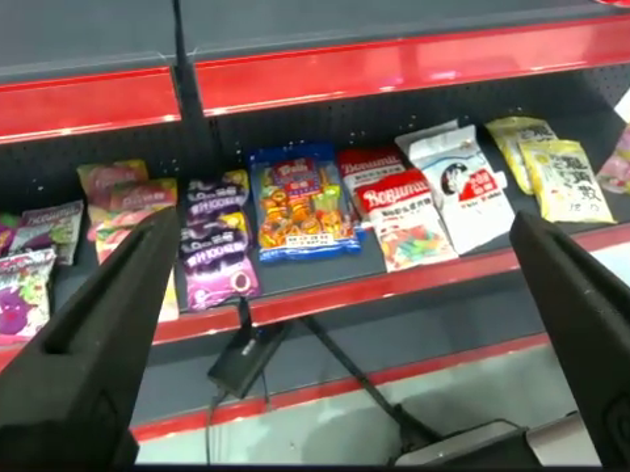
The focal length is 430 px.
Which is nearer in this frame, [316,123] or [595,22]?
[595,22]

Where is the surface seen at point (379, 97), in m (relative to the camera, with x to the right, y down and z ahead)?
(0.117, -0.249, 0.775)

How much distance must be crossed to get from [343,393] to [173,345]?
0.417m

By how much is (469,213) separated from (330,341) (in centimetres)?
47.5

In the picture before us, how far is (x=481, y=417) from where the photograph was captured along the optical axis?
105.9 cm

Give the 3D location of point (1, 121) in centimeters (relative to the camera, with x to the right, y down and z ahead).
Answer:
(-23.7, -8.7, 32.2)

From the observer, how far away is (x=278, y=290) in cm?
66.7

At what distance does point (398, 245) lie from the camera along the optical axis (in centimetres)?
70.3

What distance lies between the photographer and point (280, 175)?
2.492 feet

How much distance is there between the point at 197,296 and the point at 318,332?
45.2cm

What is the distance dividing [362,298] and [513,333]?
568mm

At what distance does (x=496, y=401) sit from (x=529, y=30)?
97.4cm

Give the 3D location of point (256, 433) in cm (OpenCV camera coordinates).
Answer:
(-13.9, 47.2, 100.5)

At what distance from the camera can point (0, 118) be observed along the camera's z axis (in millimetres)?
320

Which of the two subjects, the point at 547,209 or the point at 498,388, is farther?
the point at 498,388

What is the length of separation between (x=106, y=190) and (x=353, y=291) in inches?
18.22

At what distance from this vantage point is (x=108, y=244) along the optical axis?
2.226 feet

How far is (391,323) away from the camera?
3.492 feet

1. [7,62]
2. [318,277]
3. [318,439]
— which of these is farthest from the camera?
[318,439]

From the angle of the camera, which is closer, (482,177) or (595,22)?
(595,22)

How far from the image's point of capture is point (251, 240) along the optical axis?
2.327 ft

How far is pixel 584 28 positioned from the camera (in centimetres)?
37.2

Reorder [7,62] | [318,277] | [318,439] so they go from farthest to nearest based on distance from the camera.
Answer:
[318,439], [318,277], [7,62]
